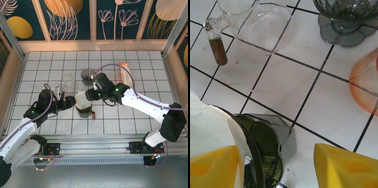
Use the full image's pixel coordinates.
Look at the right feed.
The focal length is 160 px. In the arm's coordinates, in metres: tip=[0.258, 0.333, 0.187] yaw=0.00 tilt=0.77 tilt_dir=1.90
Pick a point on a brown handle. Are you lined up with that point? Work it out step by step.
Brown handle: at (218, 51)
Going straight down, the gripper lands at: (306, 141)
Offset right in the image ≈ -0.127 m
Offset up in the image ≈ 0.148 m
Image right, in the arm's axes = (cos(yaw), sin(yaw)) = (cos(0.00), sin(0.00)) = (1.000, 0.000)
Image up, in the arm's axes = (-sin(yaw), cos(yaw)) = (0.000, 1.000)
Move = offset right × image right + offset up × image up = -0.127 × (1.000, 0.000) + 0.148 × (0.000, 1.000) = (-0.127, 0.148) m
New position = tip + move = (0.258, 0.333) + (-0.127, 0.148) = (0.131, 0.481) m
Distance to move = √((-0.127)² + 0.148²) = 0.195 m
Lined up (within 0.02 m)? 0.195 ≥ 0.02, so no
